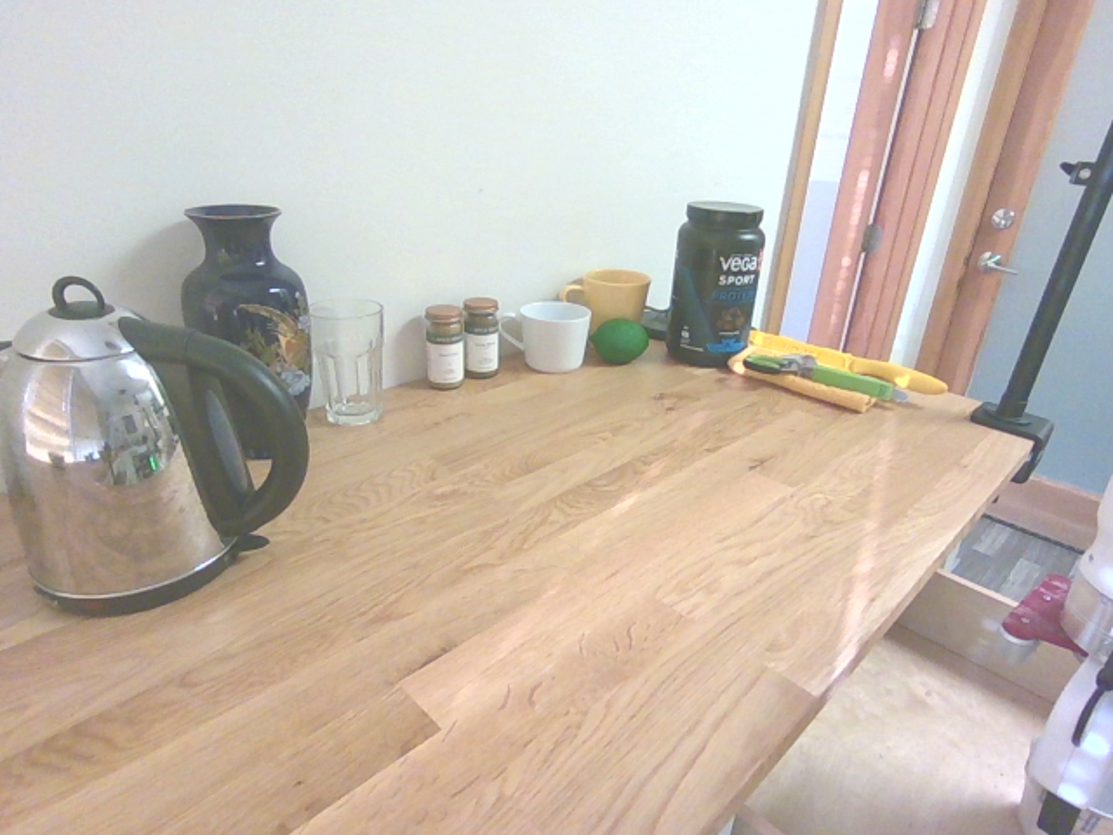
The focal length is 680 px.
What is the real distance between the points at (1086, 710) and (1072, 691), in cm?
2.5
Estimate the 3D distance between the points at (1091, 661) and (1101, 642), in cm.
2.1
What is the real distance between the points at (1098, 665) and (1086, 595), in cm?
4.6
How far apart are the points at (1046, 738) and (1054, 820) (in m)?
0.146
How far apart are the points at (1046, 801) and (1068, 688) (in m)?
0.150
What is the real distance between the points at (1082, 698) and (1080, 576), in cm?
8.3
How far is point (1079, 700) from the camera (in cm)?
43.4
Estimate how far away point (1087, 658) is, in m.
0.464
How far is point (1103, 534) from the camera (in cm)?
45.2
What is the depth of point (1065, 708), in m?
0.435
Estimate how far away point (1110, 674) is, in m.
0.431
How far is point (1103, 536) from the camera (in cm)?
45.2
